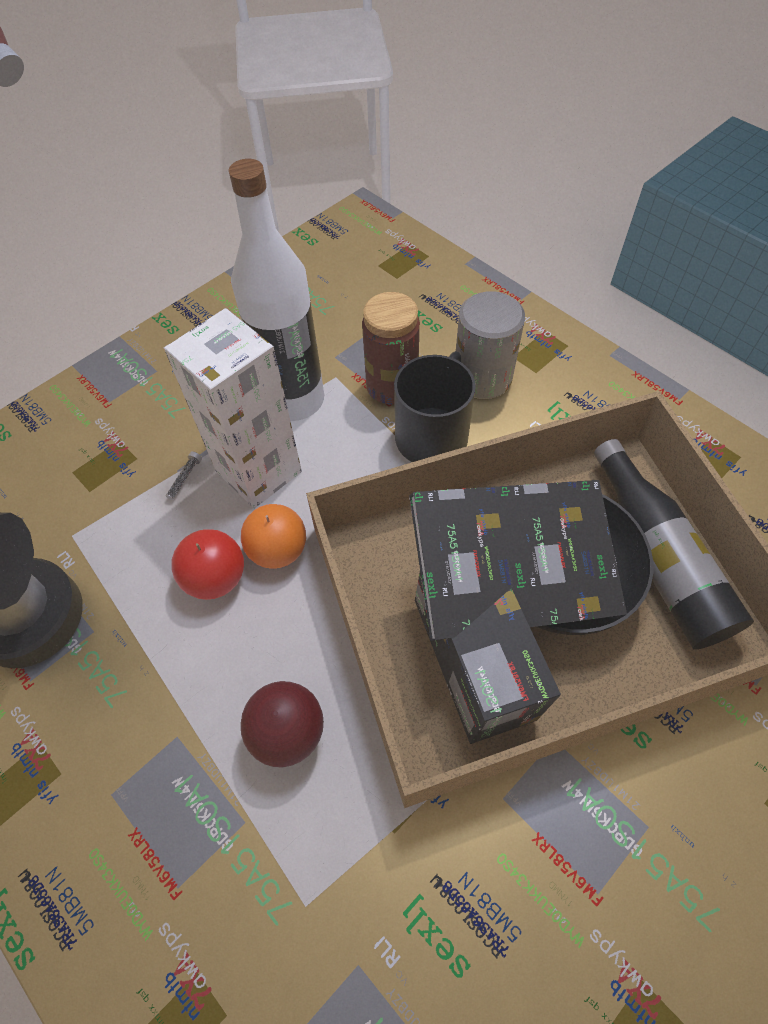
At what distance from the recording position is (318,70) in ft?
6.28

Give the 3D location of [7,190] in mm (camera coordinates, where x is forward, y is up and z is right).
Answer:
(2422, 1152, -1349)

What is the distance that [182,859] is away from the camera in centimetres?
58.4

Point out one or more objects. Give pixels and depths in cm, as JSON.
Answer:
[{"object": "book", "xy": [515, 553], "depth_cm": 60.7}, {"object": "jar", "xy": [388, 341], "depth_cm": 73.9}]

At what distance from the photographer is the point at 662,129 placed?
2.52 metres

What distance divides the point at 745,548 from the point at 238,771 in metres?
0.53

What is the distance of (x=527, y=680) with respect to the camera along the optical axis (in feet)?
1.83

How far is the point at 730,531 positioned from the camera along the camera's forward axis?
0.68 meters

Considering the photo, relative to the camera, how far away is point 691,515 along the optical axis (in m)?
0.74

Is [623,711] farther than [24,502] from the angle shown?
No

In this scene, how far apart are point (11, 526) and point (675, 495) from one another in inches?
26.41

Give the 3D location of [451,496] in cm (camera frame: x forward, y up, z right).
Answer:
(60.4, 1.4, 6.0)

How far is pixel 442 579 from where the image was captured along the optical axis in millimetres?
583

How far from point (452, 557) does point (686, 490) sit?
1.015 feet

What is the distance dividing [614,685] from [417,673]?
0.19 meters

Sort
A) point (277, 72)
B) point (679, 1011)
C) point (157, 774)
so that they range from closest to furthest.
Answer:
point (679, 1011) < point (157, 774) < point (277, 72)

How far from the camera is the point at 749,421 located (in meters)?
1.82

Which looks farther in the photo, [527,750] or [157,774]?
[157,774]
